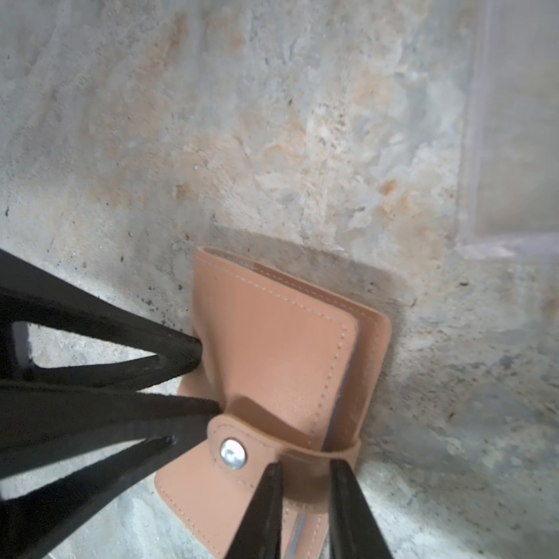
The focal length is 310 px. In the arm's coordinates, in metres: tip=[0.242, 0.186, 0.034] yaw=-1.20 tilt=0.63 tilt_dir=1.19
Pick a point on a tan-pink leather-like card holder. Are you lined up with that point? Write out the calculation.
Tan-pink leather-like card holder: at (294, 344)
Where the gripper would land, going straight down: (311, 472)
Gap right in the picture ≈ -0.010 m
Gap up in the picture ≈ 0.035 m
Picture right, in the arm's axes = (cos(yaw), sin(yaw)) = (cos(-1.20), sin(-1.20)) = (0.362, -0.932)
Picture up, in the arm's axes = (-sin(yaw), cos(yaw)) = (0.932, 0.362)
Move = gap right * picture right + gap up * picture up = -0.010 * (0.362, -0.932) + 0.035 * (0.932, 0.362) = (0.029, 0.022) m
Goal = tip + move = (0.242, 0.186) + (0.029, 0.022) = (0.271, 0.208) m
Length of the move = sqrt(0.029^2 + 0.022^2) = 0.036 m
Lined up (within 0.02 m)? 0.036 >= 0.02, so no
